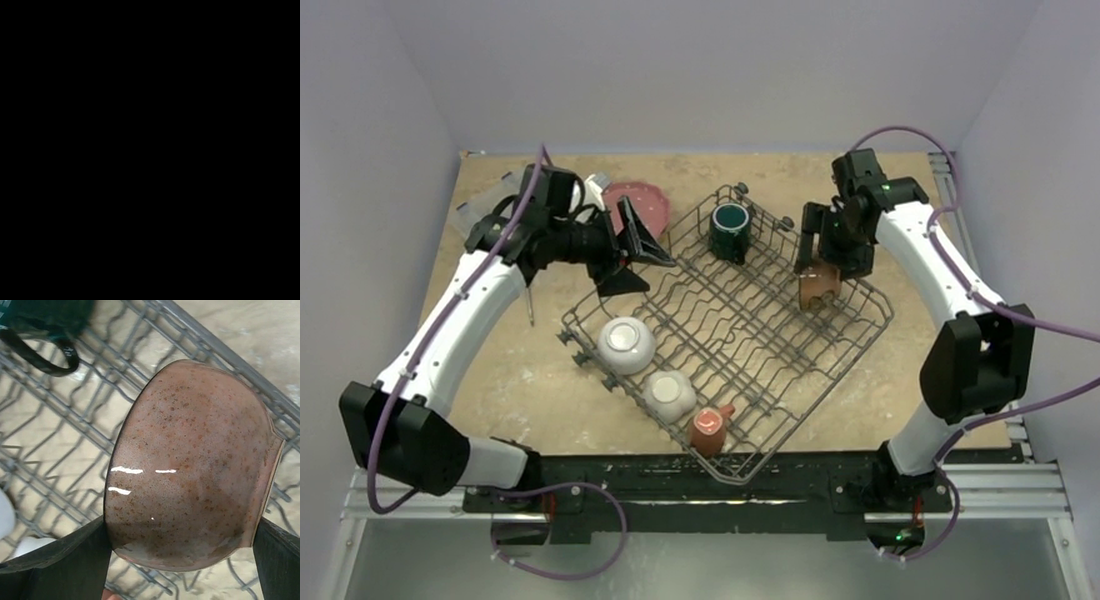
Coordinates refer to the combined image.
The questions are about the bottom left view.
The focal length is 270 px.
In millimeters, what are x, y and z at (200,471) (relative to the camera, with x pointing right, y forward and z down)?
(21, 111, 9)

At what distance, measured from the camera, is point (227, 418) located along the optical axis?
0.373 ft

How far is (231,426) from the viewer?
11.3cm

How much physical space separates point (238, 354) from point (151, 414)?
0.515ft

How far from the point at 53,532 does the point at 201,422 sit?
1.167 feet

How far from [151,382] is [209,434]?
0.125ft

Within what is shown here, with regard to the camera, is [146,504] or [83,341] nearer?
[146,504]

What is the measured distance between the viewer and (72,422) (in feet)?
1.06

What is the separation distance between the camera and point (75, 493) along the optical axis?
364 mm

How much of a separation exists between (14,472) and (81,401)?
15.2cm

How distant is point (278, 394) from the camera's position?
0.24 metres

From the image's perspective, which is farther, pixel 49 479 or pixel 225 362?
pixel 49 479

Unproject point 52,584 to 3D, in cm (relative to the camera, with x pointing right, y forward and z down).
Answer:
(-2.7, 7.8, 3.7)

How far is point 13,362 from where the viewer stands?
0.32m

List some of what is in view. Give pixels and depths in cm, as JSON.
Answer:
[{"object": "brown bowl", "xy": [193, 469], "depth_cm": 11.1}]

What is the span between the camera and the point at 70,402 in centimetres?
31.4

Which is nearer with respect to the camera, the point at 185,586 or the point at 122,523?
the point at 122,523

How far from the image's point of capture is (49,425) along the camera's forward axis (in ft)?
1.11
